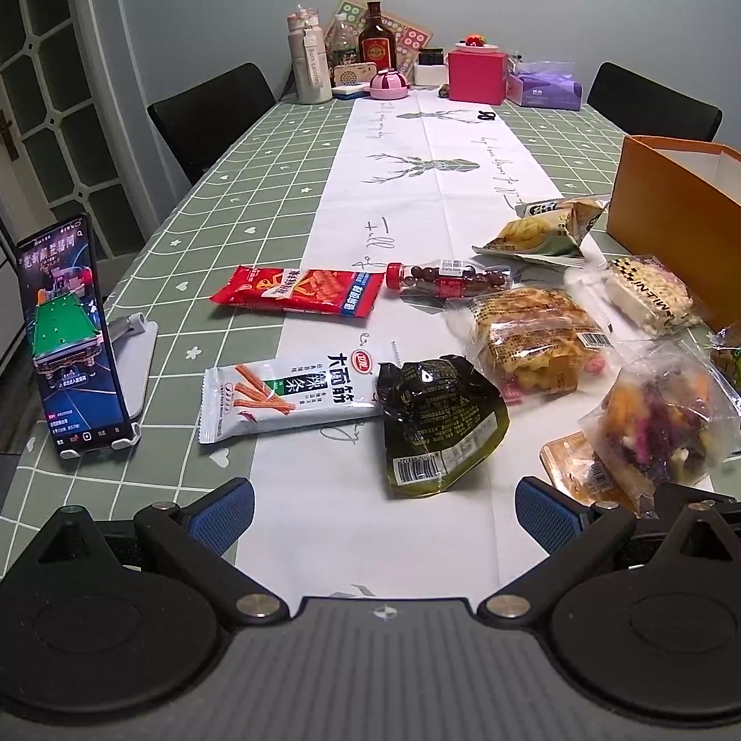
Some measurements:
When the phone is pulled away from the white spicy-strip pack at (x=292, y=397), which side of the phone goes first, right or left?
left
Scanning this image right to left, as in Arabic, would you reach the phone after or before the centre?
after
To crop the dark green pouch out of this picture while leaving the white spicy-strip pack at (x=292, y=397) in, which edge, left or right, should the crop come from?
right
